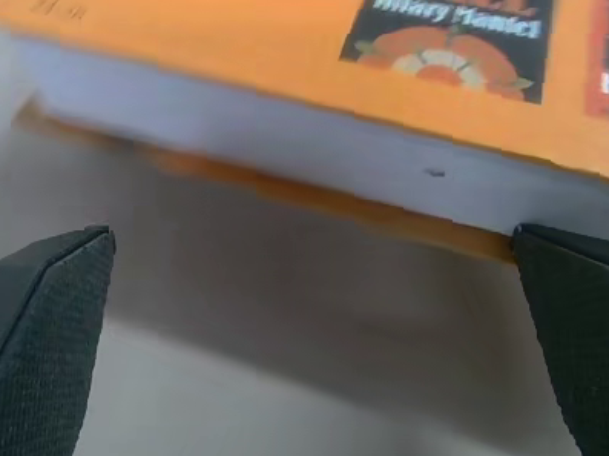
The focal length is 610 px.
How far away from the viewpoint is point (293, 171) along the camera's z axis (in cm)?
11.0

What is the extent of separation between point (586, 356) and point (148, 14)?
8.8cm

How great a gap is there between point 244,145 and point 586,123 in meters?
0.055

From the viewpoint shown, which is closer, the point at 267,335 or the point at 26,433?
the point at 26,433

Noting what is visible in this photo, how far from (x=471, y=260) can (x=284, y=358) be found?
0.139 ft

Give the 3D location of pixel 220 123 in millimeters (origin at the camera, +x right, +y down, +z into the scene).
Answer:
(-15, -19, 106)

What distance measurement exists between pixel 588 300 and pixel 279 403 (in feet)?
0.172

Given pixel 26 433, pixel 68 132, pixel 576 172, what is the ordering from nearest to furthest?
pixel 26 433 → pixel 576 172 → pixel 68 132

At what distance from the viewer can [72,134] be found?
12.7 centimetres

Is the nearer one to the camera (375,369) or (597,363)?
(597,363)

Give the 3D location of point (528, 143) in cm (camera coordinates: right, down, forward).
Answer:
(3.2, -1.2, 8.9)

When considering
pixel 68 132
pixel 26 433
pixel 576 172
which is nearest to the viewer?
pixel 26 433

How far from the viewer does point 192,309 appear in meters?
0.115

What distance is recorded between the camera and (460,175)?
0.098 metres

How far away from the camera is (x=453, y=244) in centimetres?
10.8

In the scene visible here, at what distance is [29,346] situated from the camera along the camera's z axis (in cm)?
6.6

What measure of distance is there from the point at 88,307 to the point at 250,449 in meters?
0.036

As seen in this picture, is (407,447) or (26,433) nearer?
(26,433)

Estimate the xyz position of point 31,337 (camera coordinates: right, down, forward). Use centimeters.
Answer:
(-3.1, 1.2, 6.6)

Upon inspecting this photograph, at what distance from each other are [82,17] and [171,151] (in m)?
0.030

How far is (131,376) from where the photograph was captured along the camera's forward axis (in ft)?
0.348

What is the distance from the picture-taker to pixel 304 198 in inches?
4.39

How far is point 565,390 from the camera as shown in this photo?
8.8 centimetres
